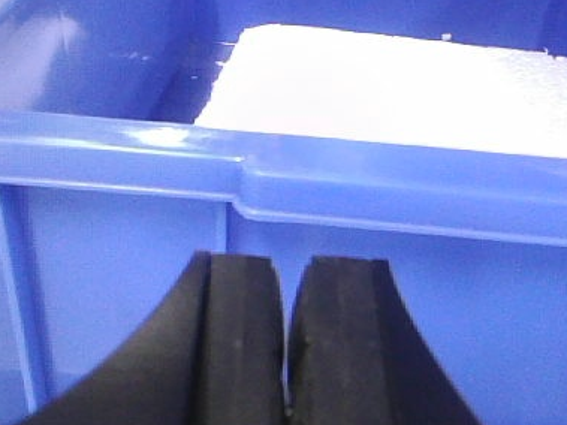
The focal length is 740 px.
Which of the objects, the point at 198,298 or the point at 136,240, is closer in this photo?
the point at 198,298

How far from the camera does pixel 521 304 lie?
227 mm

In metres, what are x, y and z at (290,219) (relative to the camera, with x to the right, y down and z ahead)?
(0.002, 0.002, 0.188)

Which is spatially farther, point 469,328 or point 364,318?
point 469,328

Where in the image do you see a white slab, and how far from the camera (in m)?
(419, 93), 0.434 m

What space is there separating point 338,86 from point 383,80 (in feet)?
0.097

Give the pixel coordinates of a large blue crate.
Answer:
[299,193]

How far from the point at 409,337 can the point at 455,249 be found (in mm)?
118

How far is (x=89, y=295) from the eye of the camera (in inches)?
9.40

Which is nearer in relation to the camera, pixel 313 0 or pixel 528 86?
pixel 528 86

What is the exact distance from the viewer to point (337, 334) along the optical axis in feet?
0.313

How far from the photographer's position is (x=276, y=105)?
41.6 centimetres

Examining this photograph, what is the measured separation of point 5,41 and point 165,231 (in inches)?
4.01

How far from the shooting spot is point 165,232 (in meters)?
0.216

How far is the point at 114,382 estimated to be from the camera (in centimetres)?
8.2

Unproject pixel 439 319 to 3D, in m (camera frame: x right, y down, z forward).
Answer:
(0.048, 0.032, 0.232)

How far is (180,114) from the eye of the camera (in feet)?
1.787

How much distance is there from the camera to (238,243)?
0.697ft

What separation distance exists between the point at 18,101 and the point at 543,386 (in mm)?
211
